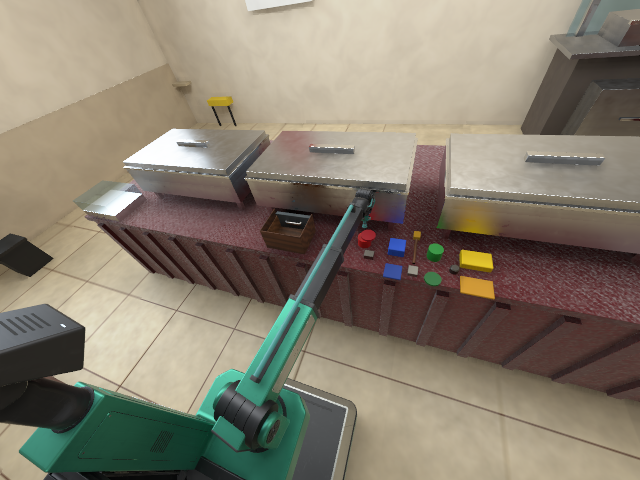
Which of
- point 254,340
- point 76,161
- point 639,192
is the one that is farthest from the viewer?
point 76,161

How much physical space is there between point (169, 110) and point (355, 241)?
4982 mm

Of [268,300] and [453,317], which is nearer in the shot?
[453,317]

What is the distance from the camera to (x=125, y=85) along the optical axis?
151.09 inches

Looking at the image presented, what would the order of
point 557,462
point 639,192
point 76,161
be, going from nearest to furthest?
point 639,192
point 557,462
point 76,161

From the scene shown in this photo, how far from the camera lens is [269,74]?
3989 mm

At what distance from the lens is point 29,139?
2.978 metres

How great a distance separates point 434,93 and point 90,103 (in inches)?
190.10

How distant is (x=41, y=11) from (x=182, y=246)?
12.369 ft

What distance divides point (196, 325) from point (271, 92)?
12.733 feet

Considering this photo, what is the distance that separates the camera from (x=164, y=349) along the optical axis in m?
1.904

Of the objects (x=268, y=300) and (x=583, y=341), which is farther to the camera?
(x=268, y=300)

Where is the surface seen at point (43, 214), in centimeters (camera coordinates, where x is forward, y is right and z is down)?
(319.3, -357.5, -33.0)

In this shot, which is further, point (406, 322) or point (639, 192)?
point (406, 322)

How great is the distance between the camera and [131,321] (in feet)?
6.938

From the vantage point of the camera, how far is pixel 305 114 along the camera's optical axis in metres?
4.285

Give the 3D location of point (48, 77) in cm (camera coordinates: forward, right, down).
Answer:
(305.4, -335.8, -201.0)

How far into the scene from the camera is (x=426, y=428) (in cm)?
138.2

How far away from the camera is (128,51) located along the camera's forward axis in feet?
12.513

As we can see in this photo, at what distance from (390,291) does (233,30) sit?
448.9cm

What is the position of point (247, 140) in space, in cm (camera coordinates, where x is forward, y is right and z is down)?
(165.2, -48.5, -66.6)

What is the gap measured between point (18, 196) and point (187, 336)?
3.049 meters

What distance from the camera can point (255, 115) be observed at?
461.2 cm
